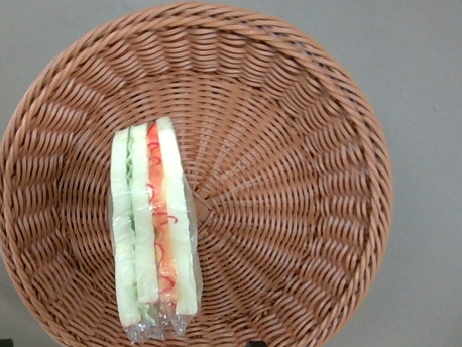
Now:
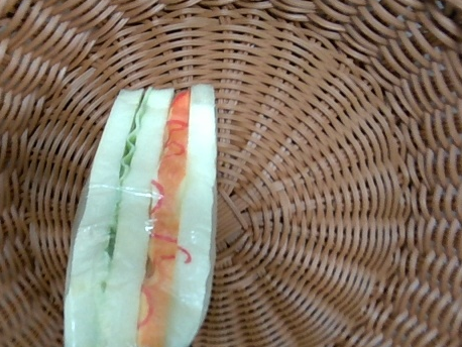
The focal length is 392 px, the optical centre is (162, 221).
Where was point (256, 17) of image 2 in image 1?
[183, 75]
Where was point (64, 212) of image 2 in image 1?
[91, 225]
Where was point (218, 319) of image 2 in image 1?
[209, 273]
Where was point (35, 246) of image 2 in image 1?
[77, 253]
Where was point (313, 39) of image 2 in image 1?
[222, 80]
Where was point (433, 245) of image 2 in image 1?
[332, 191]
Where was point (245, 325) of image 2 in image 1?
[228, 273]
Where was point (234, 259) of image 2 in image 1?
[209, 230]
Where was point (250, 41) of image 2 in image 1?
[183, 91]
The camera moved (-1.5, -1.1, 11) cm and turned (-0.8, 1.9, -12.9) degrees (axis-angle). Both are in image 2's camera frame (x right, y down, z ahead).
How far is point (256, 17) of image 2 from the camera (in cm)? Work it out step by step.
Same point in image 1: (183, 75)
Lens distortion: small
With the camera's turn undone = (183, 75) rotated by (0.8, -1.9, 12.9) degrees = (203, 76)
Shift in y = 76 - 17 = 59 px
Pixels from centre = 76 - 221 = -145 px
Depth = (focal length * move down - pixels from centre * move ahead) / shift = (392 * (-1.1) - (-145) * 11) / 59 = (-431.2 - (-1595)) / 59 = 1163.8 / 59 = 19.7 cm
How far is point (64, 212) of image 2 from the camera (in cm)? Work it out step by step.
Same point in image 1: (91, 225)
Lens distortion: small
With the camera's turn undone = (91, 225) rotated by (0.8, -1.9, 12.9) degrees = (79, 202)
Shift in x = 79 - 64 = 15 px
Pixels from centre = 79 - 162 = -83 px
Depth = (focal length * move right - pixels from centre * move ahead) / shift = (392 * (-1.5) - (-83) * 11) / 15 = (-588 - (-913)) / 15 = 325 / 15 = 21.7 cm
